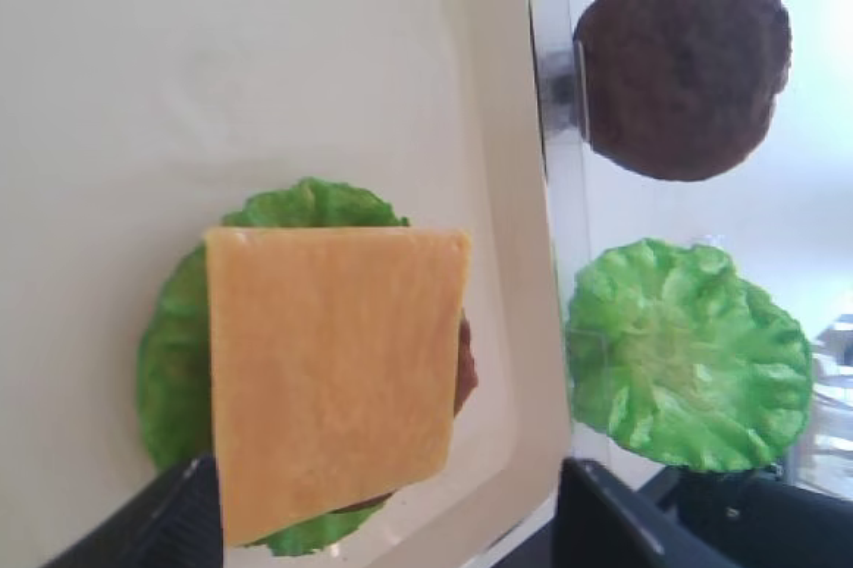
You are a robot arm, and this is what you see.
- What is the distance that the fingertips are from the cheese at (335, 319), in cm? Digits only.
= 8.6
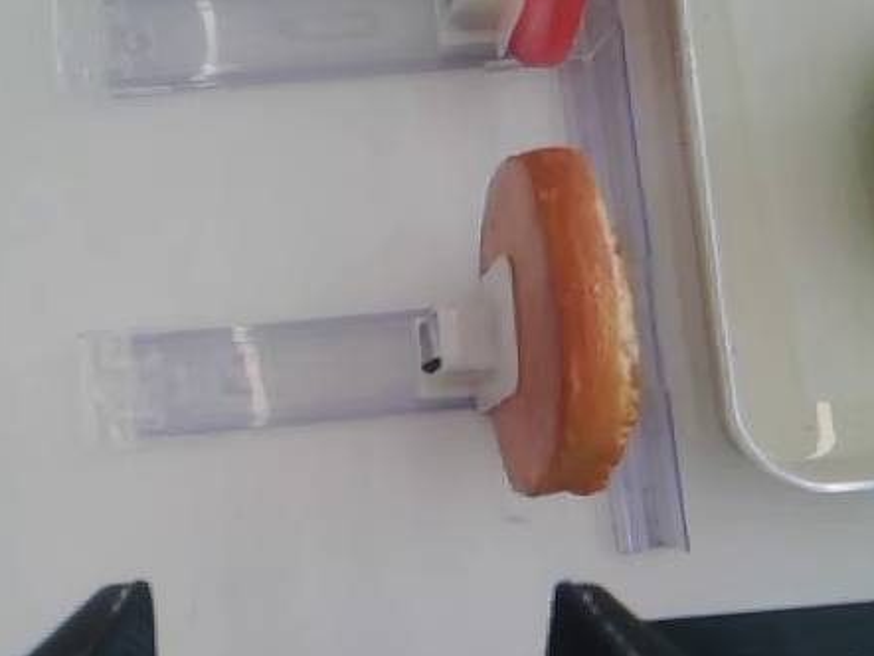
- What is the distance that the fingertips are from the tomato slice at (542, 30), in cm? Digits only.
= 21.5
